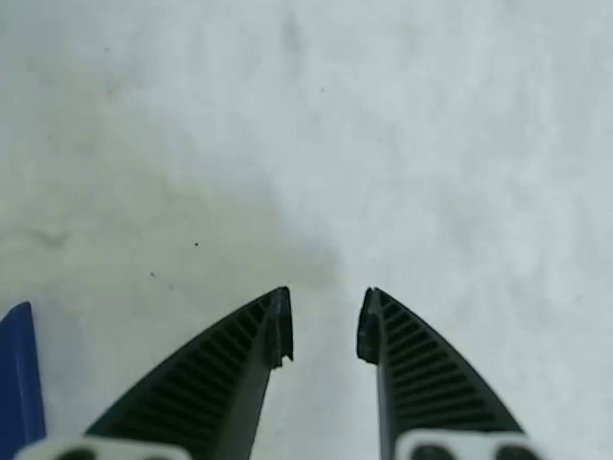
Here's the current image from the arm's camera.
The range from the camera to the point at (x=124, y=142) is 135 millimetres.
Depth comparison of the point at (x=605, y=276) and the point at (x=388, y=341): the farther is the point at (x=605, y=276).
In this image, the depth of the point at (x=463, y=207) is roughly 132 millimetres.
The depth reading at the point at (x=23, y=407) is 140 millimetres.
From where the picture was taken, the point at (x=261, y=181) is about 134 millimetres away.
